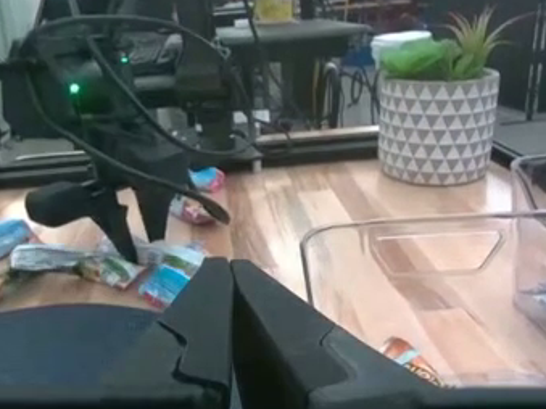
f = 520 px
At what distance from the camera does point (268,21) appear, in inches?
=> Around 56.3 in.
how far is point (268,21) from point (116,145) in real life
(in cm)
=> Around 110.3 cm.
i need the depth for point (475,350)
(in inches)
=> Around 15.1 in.
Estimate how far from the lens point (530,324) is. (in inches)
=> Around 16.2 in.
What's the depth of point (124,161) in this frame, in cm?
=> Around 43.2 cm.
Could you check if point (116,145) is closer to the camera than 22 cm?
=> No.
